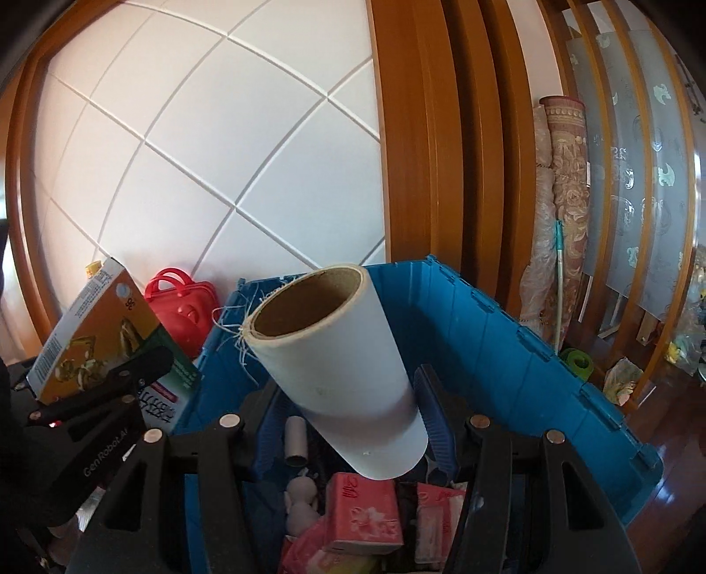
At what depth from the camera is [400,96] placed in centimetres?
54.7

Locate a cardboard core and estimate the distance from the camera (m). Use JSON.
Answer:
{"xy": [336, 362], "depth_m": 0.077}

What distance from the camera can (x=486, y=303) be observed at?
35.4 cm

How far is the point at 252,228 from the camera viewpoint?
0.748 m

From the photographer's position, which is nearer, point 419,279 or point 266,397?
point 266,397

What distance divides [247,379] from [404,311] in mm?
359

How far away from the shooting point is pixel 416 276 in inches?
22.19

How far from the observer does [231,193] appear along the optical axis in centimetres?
69.5

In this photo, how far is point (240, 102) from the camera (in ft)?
1.908

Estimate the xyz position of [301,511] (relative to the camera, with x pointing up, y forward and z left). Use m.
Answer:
(-0.331, 0.322, 0.079)

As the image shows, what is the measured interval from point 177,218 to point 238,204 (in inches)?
8.31

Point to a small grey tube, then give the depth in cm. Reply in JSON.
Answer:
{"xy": [296, 442], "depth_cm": 41.2}

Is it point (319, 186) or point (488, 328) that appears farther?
point (319, 186)

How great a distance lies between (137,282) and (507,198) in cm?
125.6

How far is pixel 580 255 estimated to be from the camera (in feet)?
2.424

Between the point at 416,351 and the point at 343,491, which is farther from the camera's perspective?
the point at 416,351

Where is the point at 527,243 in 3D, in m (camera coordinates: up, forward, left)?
(0.180, 0.728, -0.563)

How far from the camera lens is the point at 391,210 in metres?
0.678

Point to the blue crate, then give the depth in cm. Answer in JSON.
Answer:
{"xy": [508, 353], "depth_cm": 30.2}

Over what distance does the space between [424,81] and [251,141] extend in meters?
0.506
